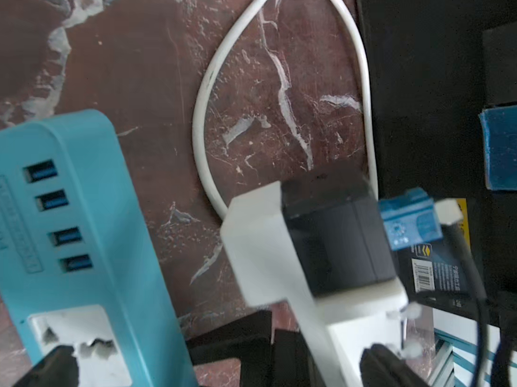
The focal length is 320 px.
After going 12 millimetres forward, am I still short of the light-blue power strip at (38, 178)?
yes
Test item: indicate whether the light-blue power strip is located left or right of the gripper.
left
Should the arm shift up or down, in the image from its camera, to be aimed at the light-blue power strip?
up
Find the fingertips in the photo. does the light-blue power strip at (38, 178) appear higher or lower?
higher
